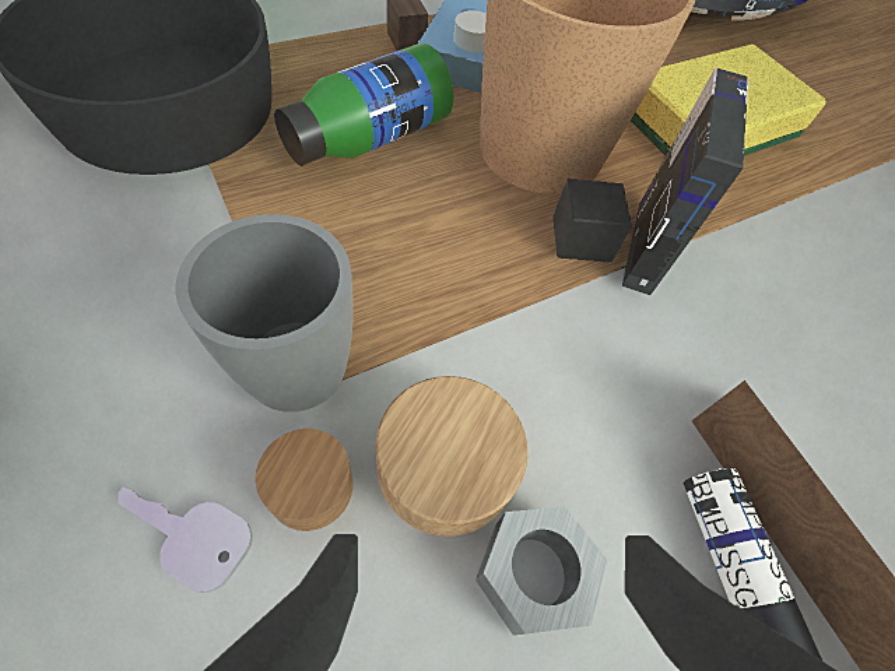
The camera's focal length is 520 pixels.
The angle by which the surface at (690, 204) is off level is 90 deg.
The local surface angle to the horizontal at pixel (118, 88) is 0 deg.
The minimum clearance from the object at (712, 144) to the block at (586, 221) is 8 mm.
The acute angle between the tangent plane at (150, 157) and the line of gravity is 9 deg.
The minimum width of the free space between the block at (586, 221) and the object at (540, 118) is 16 mm.
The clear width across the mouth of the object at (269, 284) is 49 mm.
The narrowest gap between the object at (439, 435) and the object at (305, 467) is 10 mm.
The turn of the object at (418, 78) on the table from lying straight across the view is 39 deg.
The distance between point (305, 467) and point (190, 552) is 50 mm.
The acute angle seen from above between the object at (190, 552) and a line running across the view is 28 deg.
